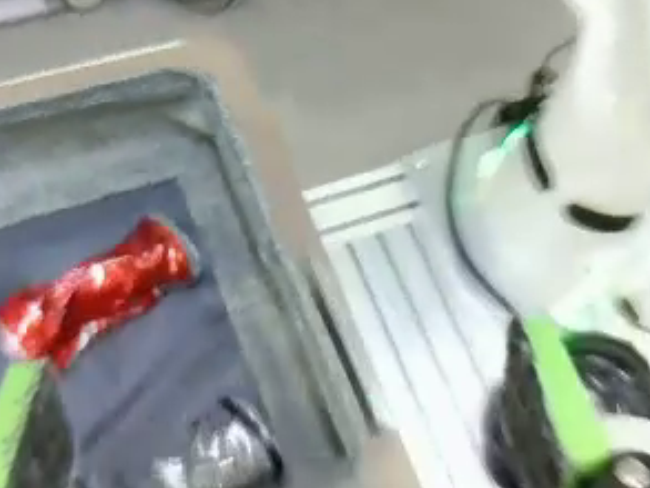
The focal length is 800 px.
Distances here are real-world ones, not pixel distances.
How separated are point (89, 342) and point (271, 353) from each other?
11.3 centimetres

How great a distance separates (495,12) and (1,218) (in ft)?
5.460

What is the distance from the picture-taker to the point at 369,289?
2.269 ft

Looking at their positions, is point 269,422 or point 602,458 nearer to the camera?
point 602,458

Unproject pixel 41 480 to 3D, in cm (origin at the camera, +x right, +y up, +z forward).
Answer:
(-4.3, -3.8, 11.6)

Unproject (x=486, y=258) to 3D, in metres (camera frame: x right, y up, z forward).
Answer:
(0.138, -0.014, 0.678)

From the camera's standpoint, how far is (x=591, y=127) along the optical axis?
1.658 feet

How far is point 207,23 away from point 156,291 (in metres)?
1.403

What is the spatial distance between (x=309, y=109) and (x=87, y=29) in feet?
1.765

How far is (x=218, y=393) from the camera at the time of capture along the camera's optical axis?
1.588 ft

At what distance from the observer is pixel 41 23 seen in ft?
5.595

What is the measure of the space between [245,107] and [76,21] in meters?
1.307

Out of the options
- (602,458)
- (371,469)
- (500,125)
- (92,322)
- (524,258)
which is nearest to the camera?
(602,458)

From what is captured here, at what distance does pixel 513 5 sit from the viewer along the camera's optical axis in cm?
195.6

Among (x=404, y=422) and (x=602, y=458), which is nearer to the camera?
(x=602, y=458)

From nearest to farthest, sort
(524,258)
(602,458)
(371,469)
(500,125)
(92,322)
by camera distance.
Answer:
1. (602,458)
2. (371,469)
3. (92,322)
4. (524,258)
5. (500,125)

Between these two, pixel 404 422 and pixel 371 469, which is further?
pixel 404 422

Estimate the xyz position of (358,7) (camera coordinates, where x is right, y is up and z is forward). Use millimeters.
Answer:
(85, 562, 1865)

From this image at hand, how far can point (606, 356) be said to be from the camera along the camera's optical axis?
66.5 cm

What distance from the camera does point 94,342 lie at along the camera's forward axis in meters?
0.483

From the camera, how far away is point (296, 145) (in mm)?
1674

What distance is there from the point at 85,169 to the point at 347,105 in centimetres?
126.2

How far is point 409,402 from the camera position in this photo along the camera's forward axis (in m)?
0.654
